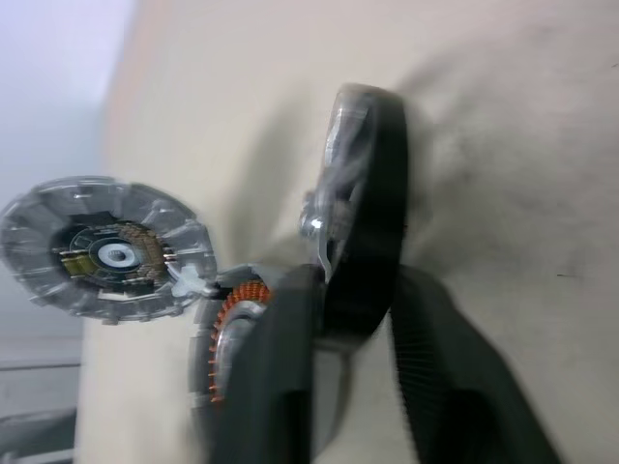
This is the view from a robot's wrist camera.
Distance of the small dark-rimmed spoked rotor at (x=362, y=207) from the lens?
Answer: 7.7 centimeters
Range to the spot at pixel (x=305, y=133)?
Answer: 19.2 centimeters
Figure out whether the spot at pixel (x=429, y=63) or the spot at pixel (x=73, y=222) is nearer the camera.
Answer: The spot at pixel (x=429, y=63)
